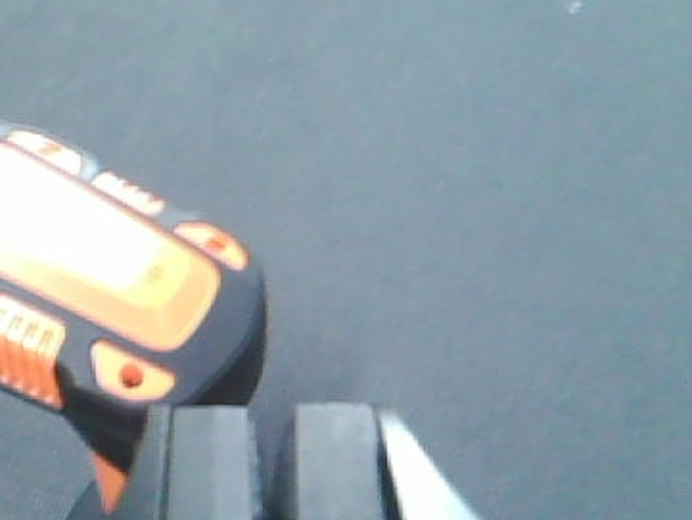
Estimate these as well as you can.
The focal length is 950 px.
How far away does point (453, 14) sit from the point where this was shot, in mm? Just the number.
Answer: 639
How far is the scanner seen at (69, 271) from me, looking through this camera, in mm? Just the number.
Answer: 242
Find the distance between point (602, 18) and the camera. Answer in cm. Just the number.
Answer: 64
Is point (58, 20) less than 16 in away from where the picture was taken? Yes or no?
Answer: No.
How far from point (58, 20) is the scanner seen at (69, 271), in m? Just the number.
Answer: 0.44
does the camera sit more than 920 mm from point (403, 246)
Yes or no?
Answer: No.
